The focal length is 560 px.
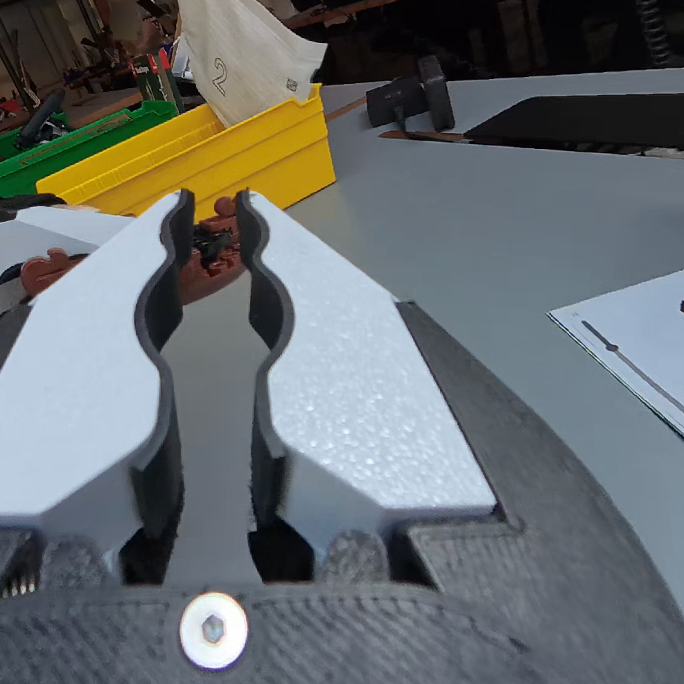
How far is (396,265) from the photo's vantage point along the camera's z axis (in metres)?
0.405

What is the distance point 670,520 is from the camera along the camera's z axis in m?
0.224

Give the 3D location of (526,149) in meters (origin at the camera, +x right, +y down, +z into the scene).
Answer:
(0.153, -0.172, 0.504)

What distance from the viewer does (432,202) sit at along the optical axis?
1.553ft

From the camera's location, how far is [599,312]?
1.027 feet

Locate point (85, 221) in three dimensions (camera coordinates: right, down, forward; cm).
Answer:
(-10.0, -4.7, 19.7)

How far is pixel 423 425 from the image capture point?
8.1 centimetres

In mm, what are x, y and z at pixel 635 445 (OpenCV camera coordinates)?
(105, 34, 250)

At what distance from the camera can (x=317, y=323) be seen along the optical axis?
0.303 feet

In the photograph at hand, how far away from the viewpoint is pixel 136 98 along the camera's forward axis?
1647 mm

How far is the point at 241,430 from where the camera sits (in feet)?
1.009

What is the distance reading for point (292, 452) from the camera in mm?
74
